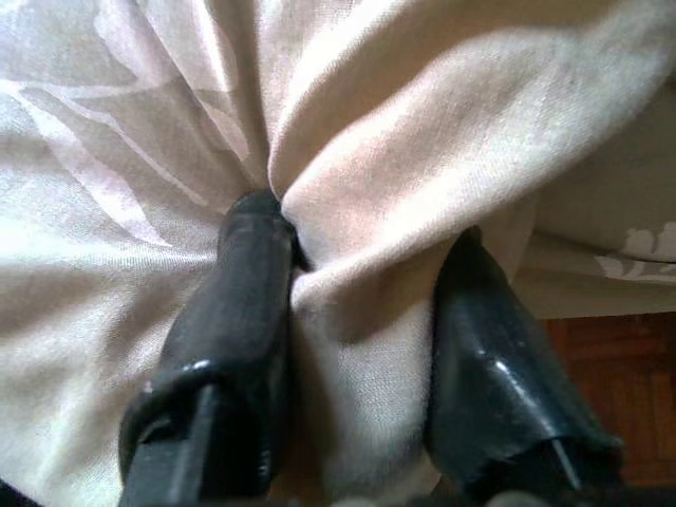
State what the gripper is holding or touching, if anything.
A fold of beige fabric
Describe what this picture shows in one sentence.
Two black gripper fingers are pressed into folds of beige fabric with a pale leafy pattern, with a reddish-brown wooden-looking floor visible at the lower right.
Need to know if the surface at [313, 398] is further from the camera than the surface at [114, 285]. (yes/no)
No
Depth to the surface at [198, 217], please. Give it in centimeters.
9.0cm
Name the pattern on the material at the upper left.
Pale leaf-like shapes
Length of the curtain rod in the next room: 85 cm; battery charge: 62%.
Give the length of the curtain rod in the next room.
85 cm
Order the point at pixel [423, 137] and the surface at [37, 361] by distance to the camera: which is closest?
The point at pixel [423, 137]
